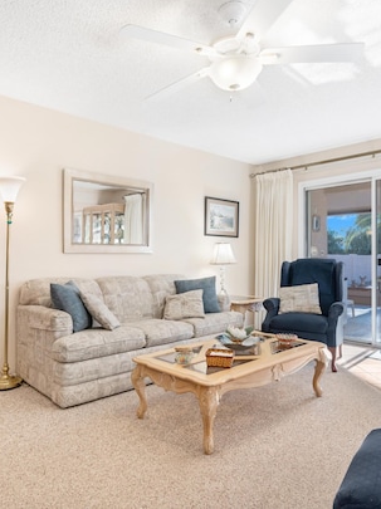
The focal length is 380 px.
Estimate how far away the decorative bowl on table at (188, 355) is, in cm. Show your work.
Endpoints: (174, 352), (199, 352)
Real size ≈ 17.0 cm
Size in pixels = 199 − 174 = 25 px
Distance = focal length × real size / size in pixels = 380 × 17.0 / 25 = 258.4 cm
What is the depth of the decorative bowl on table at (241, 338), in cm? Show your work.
Endpoints: (217, 336), (259, 341)
Real size ≈ 31.5 cm
Size in pixels = √((259 − 217)² + (341 − 336)²) = 42 px
Distance = focal length × real size / size in pixels = 380 × 31.5 / 42 = 285.0 cm
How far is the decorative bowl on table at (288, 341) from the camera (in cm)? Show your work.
Endpoints: (276, 341), (298, 341)
Real size ≈ 16.2 cm
Size in pixels = 298 − 276 = 22 px
Distance = focal length × real size / size in pixels = 380 × 16.2 / 22 = 279.8 cm
